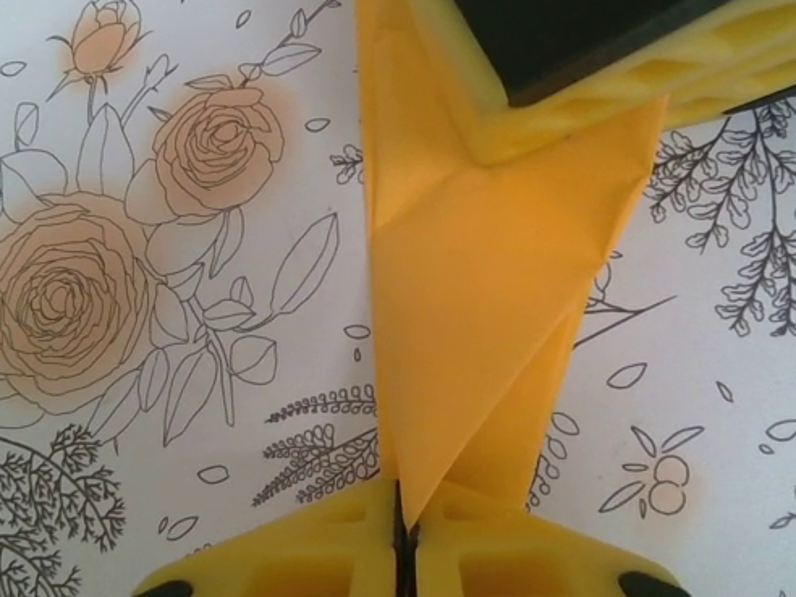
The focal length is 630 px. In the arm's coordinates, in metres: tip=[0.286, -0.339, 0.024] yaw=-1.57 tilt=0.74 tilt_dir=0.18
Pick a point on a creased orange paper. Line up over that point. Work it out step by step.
Creased orange paper: at (487, 256)
Going straight down, the gripper lands at: (413, 504)
Gap right in the image ~ 0.014 m
Gap up in the image ~ 0.038 m
Image right, in the arm's axes = (cos(yaw), sin(yaw)) = (cos(-1.57), sin(-1.57)) = (0.001, -1.000)
Image up, in the arm's axes = (-sin(yaw), cos(yaw)) = (1.000, 0.001)
Move = gap right * image right + gap up * image up = 0.014 * (0.001, -1.000) + 0.038 * (1.000, 0.001) = (0.038, -0.014) m
Target = tip + move = (0.286, -0.339) + (0.038, -0.014) = (0.324, -0.353) m
Length of the move = sqrt(0.038**2 + (-0.014)**2) = 0.040 m
Already lined up (within 0.02 m)? 0.040 >= 0.02, so no
